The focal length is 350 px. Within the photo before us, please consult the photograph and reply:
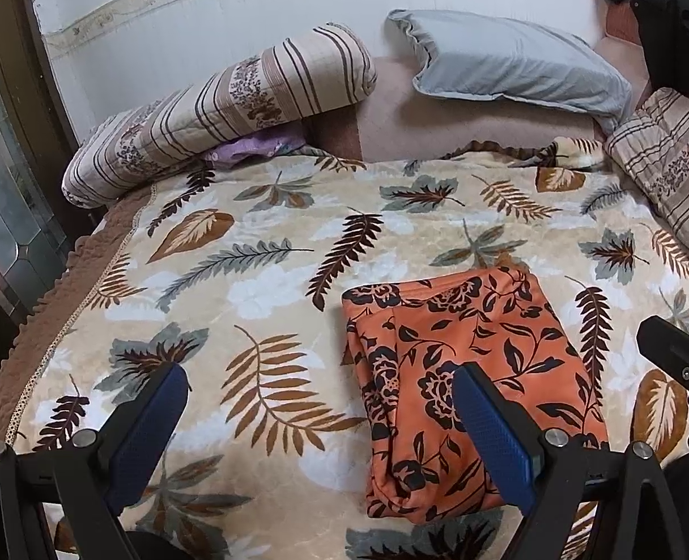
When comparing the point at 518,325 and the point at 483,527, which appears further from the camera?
the point at 518,325

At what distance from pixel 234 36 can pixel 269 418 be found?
98.7cm

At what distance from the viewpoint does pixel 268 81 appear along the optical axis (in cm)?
52.9

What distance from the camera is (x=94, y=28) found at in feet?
2.211

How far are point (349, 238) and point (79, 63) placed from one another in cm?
114.1

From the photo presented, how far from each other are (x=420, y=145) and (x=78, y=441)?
2.529 feet

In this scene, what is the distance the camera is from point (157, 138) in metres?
0.569

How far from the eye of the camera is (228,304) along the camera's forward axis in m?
0.455

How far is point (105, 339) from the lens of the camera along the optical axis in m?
0.413

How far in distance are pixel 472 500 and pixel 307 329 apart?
275 millimetres

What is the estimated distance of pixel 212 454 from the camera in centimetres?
29.7

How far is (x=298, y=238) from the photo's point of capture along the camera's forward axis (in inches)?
21.83

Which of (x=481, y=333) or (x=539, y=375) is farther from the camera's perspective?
(x=481, y=333)

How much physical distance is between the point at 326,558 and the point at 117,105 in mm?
1310

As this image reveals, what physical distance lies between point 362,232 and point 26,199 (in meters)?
0.992

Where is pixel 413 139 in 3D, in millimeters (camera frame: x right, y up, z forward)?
(155, 306, 709)

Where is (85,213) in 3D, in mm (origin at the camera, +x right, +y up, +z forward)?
(-892, 227, 945)

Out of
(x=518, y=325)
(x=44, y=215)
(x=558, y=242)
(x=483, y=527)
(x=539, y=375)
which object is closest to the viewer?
(x=483, y=527)

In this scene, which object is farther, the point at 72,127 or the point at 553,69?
the point at 72,127

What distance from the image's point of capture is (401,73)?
68.9 centimetres

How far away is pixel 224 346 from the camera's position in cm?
40.4

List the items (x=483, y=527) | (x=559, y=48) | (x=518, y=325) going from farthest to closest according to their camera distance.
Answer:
(x=559, y=48), (x=518, y=325), (x=483, y=527)

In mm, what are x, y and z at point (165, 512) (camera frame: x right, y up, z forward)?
(-170, -233, 252)
